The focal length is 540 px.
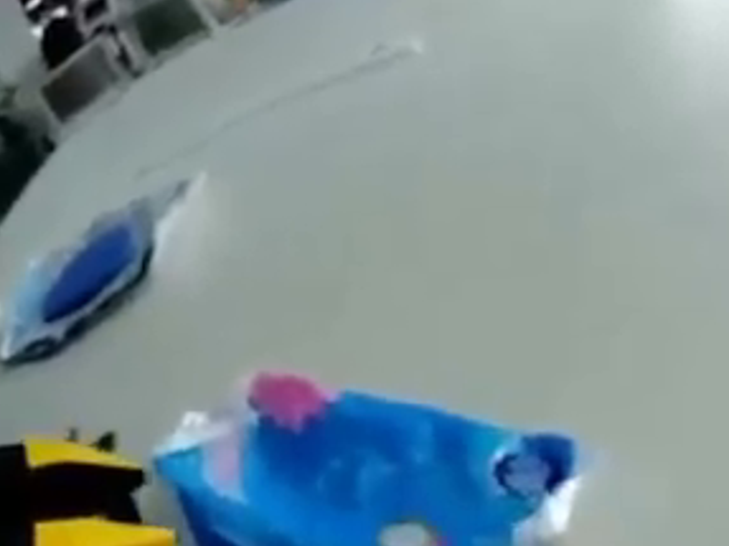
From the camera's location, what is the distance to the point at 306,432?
0.182 m

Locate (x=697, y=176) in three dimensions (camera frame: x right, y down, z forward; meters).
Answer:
(0.154, -0.053, 0.220)

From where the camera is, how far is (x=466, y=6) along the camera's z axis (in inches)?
20.52

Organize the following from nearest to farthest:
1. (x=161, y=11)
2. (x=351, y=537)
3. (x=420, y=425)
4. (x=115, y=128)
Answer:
(x=351, y=537) < (x=420, y=425) < (x=115, y=128) < (x=161, y=11)

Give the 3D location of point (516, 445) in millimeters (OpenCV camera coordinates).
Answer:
(42, 49, 142)

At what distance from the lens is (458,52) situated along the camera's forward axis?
16.66 inches

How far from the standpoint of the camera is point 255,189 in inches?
14.64

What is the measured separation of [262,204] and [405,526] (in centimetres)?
25.4

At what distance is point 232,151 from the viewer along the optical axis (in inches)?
17.51

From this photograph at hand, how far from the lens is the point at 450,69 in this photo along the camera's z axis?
1.309 feet

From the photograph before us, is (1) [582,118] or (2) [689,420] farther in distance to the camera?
(1) [582,118]

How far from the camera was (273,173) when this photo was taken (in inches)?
14.83

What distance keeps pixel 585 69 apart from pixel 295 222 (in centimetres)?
21.6

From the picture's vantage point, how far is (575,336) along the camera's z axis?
185mm

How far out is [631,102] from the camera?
284mm

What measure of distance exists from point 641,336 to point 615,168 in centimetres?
10.8

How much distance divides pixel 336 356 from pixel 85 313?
0.224 m

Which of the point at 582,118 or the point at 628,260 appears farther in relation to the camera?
the point at 582,118

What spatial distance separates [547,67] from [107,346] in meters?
0.347

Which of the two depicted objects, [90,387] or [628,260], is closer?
[628,260]

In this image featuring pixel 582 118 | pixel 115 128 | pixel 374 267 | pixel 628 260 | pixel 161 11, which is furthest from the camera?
pixel 161 11

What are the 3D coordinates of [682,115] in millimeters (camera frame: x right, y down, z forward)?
(171, -98, 259)

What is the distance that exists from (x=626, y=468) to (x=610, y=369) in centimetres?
3.9
